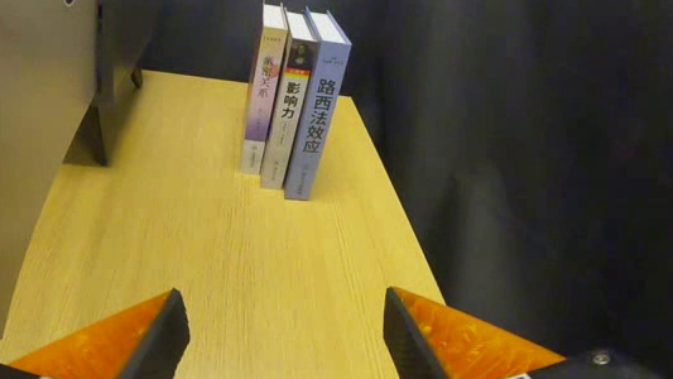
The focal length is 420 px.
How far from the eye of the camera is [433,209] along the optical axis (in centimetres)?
101.3

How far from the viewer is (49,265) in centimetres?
37.3

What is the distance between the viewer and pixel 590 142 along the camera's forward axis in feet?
2.175

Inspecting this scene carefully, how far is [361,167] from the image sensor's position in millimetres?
684

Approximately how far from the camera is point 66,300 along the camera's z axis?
1.154 ft

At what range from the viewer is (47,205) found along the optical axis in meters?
0.434

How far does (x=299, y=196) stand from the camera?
581mm

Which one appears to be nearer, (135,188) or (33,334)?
(33,334)

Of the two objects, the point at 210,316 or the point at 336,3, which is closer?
the point at 210,316

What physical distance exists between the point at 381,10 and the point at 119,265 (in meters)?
1.000

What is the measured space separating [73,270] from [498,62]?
90.6cm

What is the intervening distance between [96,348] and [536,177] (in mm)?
837

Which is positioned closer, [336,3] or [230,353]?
[230,353]

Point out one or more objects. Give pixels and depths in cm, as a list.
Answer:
- light wooden tabletop (222, 284): 44.1 cm

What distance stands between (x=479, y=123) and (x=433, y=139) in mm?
146

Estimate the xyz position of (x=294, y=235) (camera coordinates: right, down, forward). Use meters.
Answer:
(-0.053, 0.070, 0.529)

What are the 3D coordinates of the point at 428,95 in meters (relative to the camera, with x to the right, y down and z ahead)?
(0.244, -0.268, 1.003)

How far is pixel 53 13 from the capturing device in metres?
0.221
